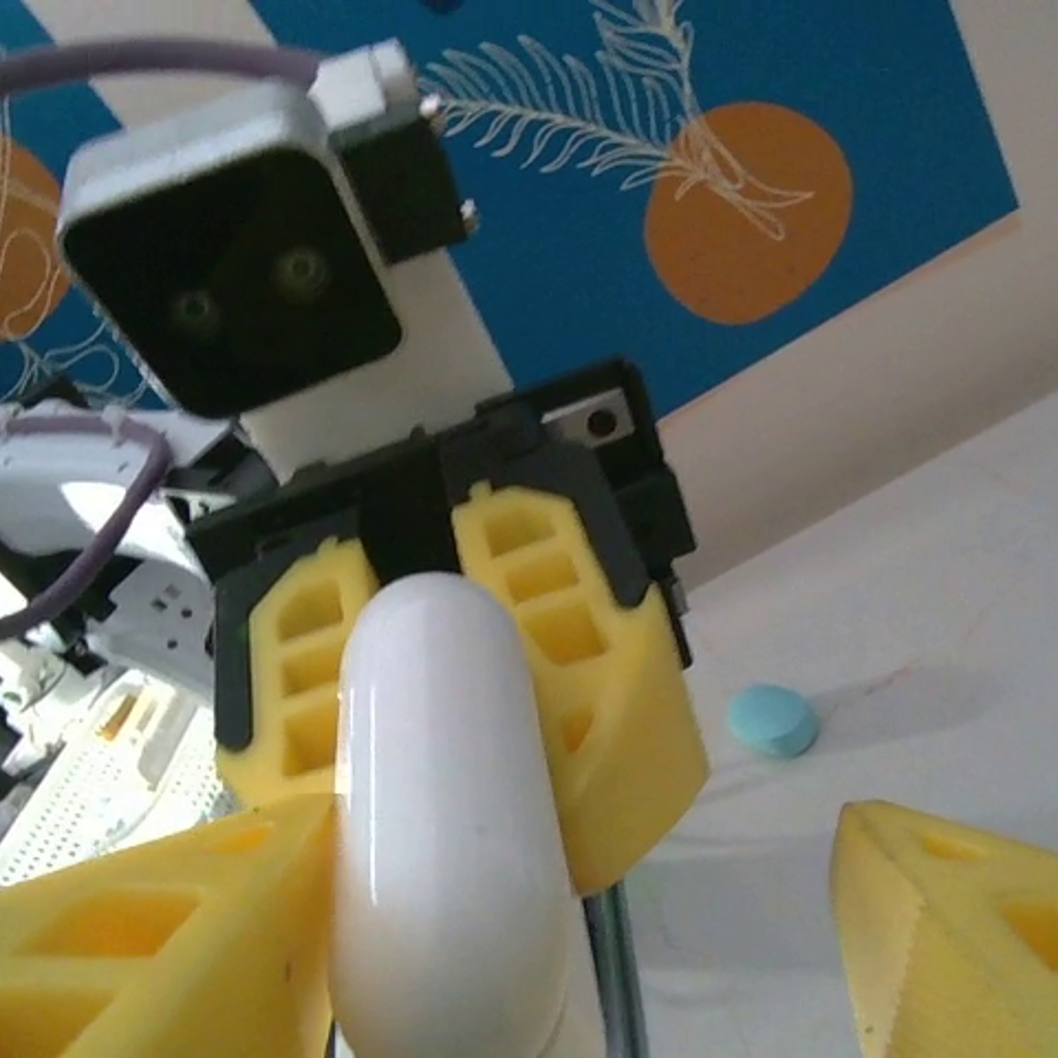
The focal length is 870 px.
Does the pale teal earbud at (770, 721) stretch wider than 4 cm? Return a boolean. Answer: True
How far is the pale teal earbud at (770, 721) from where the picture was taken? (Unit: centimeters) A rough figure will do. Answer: 55 cm.
